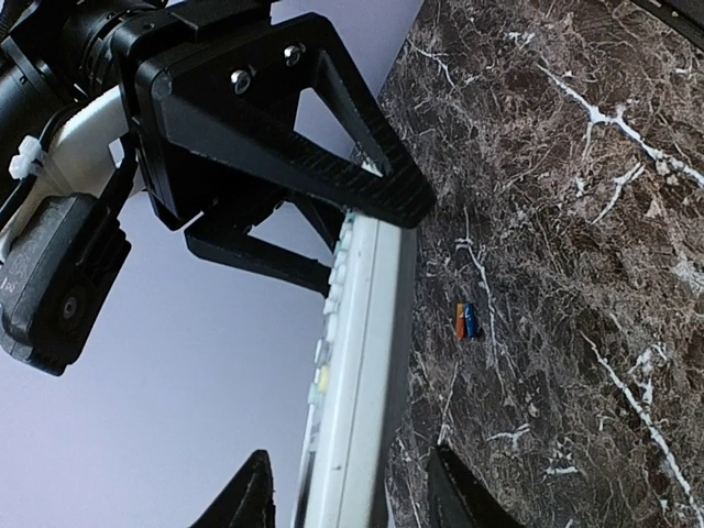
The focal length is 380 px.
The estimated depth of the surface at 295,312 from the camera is 78.4 centimeters.
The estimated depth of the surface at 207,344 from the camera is 68.0 centimeters.
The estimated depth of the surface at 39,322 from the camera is 7.9 centimeters.
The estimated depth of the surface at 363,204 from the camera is 9.8 centimeters.
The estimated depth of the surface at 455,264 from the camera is 46.7 centimeters.
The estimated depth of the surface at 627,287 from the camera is 24.8 centimeters.
